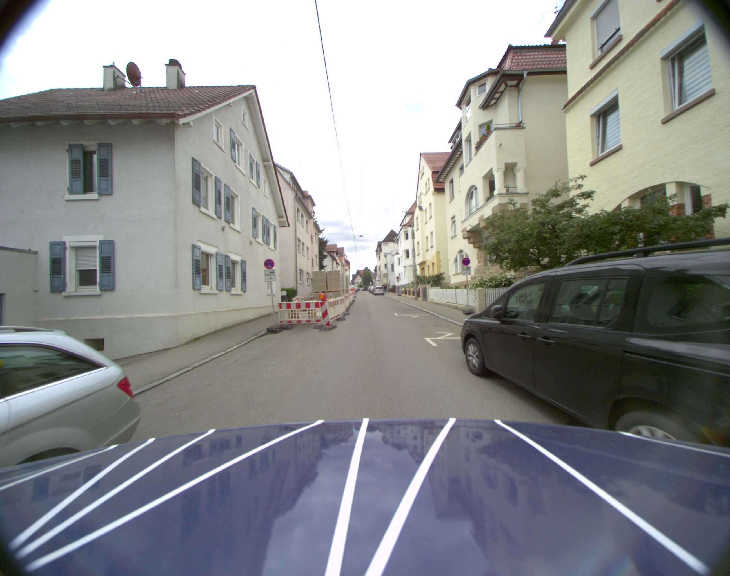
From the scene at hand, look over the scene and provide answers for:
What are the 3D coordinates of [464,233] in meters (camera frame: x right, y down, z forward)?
(7.36, -4.35, 19.27)

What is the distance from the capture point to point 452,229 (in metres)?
21.7

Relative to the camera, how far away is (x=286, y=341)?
346 inches

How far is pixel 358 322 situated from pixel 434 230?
18.6 meters

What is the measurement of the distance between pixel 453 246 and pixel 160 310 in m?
20.0

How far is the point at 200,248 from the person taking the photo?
9.19m

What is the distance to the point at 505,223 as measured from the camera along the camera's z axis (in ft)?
33.0

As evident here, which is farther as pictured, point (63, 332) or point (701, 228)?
point (63, 332)

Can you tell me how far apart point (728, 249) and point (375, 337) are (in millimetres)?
8220

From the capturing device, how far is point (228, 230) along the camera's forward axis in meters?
11.0

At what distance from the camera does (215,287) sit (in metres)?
9.92

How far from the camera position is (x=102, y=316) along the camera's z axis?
7715 mm

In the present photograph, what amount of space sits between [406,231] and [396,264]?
9408 mm

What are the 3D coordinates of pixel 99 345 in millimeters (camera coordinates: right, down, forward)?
(-7803, 1596, 7496)

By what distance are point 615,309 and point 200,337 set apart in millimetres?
10221

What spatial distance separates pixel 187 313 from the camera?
8321 mm

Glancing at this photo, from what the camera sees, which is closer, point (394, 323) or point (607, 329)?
point (607, 329)

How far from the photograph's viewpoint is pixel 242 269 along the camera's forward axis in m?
12.2

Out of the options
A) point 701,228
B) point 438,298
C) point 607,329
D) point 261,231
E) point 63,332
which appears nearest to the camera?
point 607,329

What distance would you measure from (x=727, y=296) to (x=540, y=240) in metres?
6.07

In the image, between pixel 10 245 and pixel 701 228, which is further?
pixel 10 245

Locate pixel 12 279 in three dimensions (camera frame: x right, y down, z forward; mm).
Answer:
(-9943, -326, 7207)

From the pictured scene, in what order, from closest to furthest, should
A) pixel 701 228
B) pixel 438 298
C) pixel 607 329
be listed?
pixel 607 329, pixel 701 228, pixel 438 298
